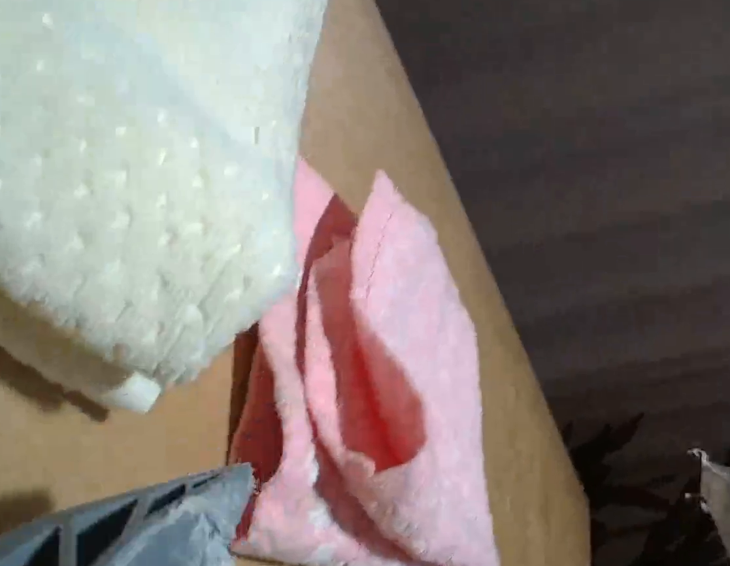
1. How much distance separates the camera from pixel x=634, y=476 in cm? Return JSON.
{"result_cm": 154.9}
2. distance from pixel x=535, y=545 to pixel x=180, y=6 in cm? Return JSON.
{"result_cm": 52.5}
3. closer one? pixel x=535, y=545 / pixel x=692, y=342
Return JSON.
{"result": "pixel x=535, y=545"}
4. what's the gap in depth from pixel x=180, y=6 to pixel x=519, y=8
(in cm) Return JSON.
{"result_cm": 76.4}
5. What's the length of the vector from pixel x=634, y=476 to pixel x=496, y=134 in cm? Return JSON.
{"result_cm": 102.7}
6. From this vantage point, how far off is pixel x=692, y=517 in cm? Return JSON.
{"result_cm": 116.6}
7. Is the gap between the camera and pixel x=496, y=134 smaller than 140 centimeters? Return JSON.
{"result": true}
